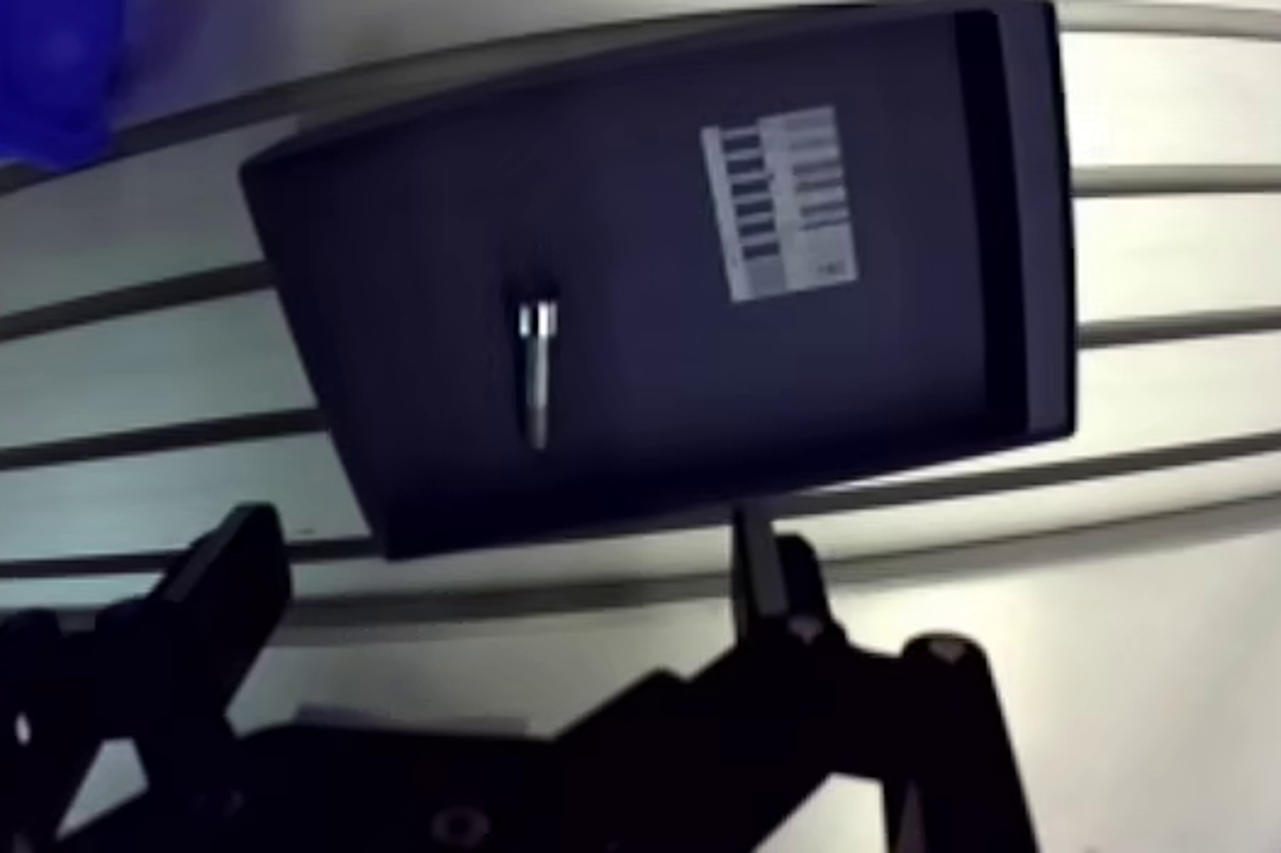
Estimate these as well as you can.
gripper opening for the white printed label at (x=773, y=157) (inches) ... 1.4
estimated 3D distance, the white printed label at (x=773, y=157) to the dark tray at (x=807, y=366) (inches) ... 2.5
